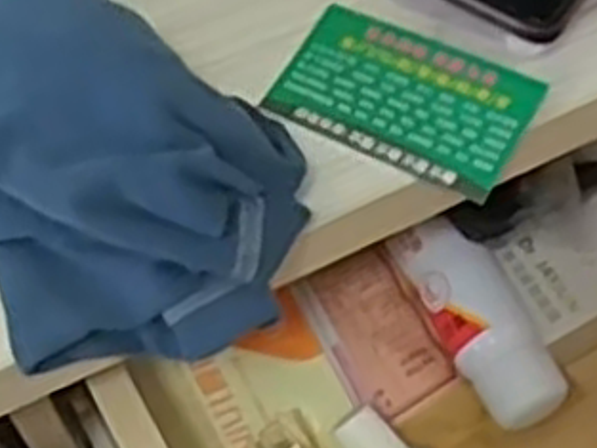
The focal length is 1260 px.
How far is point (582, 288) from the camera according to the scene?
0.549 meters

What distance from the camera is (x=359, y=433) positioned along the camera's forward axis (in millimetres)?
501

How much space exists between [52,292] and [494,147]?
15.5cm

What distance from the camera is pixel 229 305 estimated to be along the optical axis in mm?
402

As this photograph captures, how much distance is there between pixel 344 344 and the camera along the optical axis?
21.28 inches

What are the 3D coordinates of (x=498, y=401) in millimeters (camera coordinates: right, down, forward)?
(84, 74, 518)

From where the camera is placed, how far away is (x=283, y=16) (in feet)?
1.561

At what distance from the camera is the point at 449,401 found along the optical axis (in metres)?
0.540

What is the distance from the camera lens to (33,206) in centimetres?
39.5

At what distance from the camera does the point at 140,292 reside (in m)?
0.400

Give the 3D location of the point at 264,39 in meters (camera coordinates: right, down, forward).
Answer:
(-0.012, -0.067, 0.471)

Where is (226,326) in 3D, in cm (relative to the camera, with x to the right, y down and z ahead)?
(-2.3, 3.3, 40.4)

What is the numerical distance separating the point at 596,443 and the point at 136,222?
26.1 centimetres

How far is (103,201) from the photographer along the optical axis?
385 millimetres

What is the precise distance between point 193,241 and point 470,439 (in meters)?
0.204
